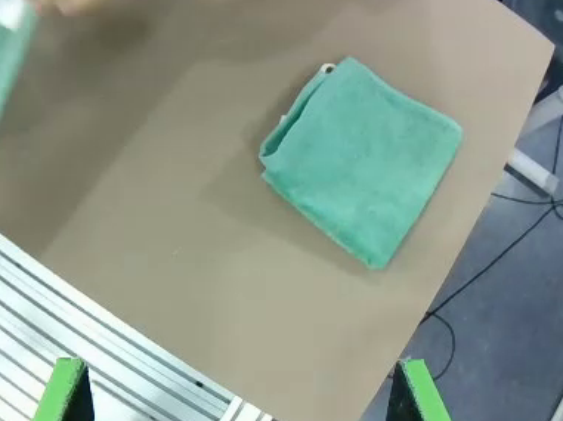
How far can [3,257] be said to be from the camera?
691 millimetres

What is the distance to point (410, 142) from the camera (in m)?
0.590

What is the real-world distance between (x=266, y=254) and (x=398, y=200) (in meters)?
0.154

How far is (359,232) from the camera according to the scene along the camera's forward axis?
558 mm

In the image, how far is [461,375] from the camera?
147.5 centimetres

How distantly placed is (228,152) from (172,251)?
0.126m

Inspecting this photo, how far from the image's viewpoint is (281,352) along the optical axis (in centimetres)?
57.1

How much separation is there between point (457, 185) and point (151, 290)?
0.371m

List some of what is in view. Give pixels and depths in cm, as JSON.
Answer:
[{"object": "folded towel", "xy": [361, 160], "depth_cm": 57.8}]

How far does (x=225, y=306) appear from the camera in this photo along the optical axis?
1.879ft

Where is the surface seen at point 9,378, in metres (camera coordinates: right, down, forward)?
(-0.384, 0.240, 0.669)

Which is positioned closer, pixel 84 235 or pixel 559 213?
pixel 84 235

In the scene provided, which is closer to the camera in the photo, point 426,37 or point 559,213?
point 426,37

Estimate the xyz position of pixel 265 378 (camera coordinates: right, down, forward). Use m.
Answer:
(-0.016, 0.183, 0.566)

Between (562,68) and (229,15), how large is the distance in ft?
3.190

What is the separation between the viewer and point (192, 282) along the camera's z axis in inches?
22.57

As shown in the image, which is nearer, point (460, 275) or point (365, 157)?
point (365, 157)

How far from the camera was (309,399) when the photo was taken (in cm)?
56.7
